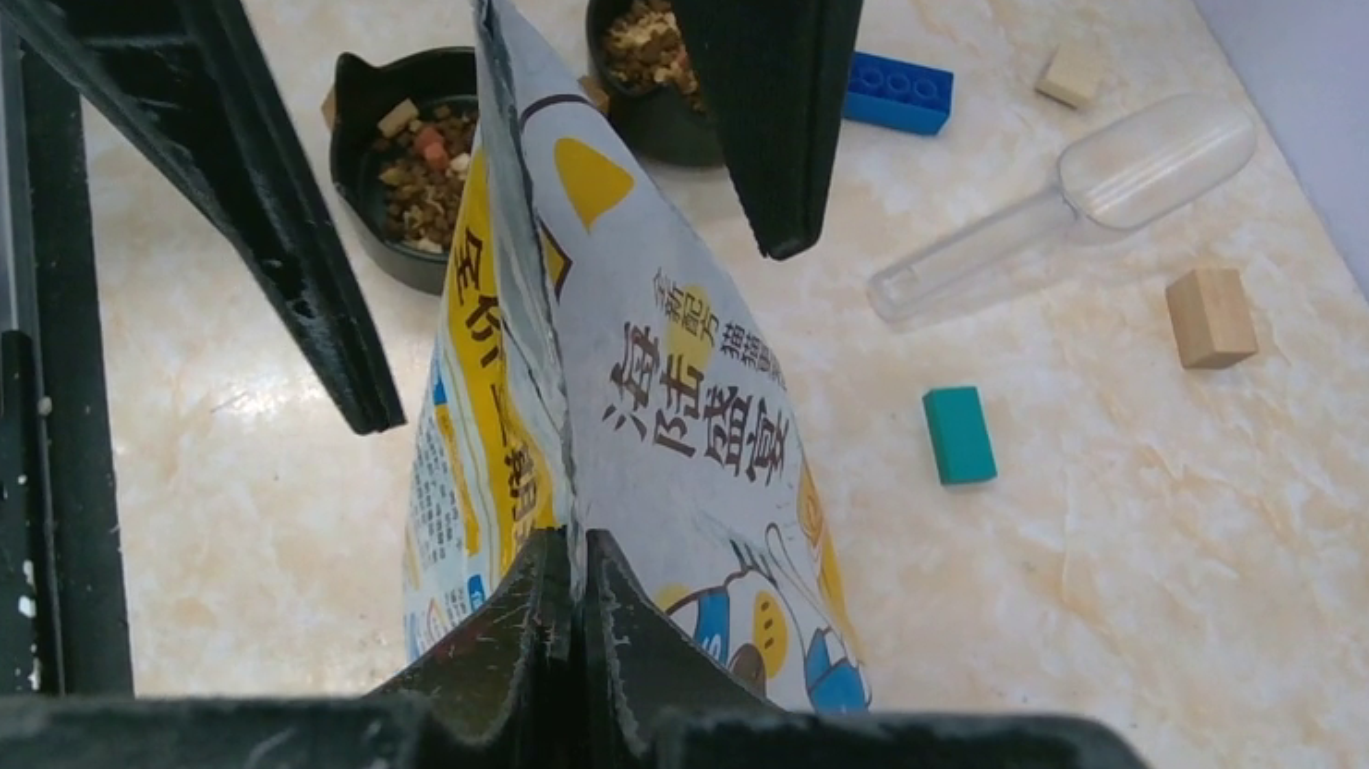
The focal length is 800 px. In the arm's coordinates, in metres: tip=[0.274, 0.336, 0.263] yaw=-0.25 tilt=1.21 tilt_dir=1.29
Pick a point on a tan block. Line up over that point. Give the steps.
Tan block: pixel (1209, 305)
Where the gripper would land: (544, 654)
Gap right in the image ≈ 0.357 m
Gap up in the image ≈ 0.181 m
Image right, in the arm's axes = (cos(yaw), sin(yaw)) = (cos(-0.25), sin(-0.25)) = (0.969, -0.247)
Image up, in the arm's axes = (-sin(yaw), cos(yaw)) = (0.247, 0.969)
Move = gap right × image right + gap up × image up = 0.357 × (0.969, -0.247) + 0.181 × (0.247, 0.969) = (0.391, 0.087) m
Goal = tip + move = (0.274, 0.336) + (0.391, 0.087) = (0.665, 0.423) m
Distance to move = √(0.391² + 0.087²) = 0.401 m
Lined up to begin with (within 0.02 m)? 0.401 ≥ 0.02, so no
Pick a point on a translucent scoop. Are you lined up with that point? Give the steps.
Translucent scoop: pixel (1170, 152)
Where the gripper would land: (544, 654)
Gap right in the image ≈ 0.327 m
Gap up in the image ≈ 0.254 m
Image right, in the arm's axes = (cos(yaw), sin(yaw)) = (cos(-0.25), sin(-0.25)) = (0.969, -0.247)
Image up, in the arm's axes = (-sin(yaw), cos(yaw)) = (0.247, 0.969)
Move = gap right × image right + gap up × image up = 0.327 × (0.969, -0.247) + 0.254 × (0.247, 0.969) = (0.380, 0.165) m
Goal = tip + move = (0.274, 0.336) + (0.380, 0.165) = (0.654, 0.501) m
Distance to move = √(0.380² + 0.165²) = 0.414 m
Lined up (within 0.02 m)? 0.414 ≥ 0.02, so no
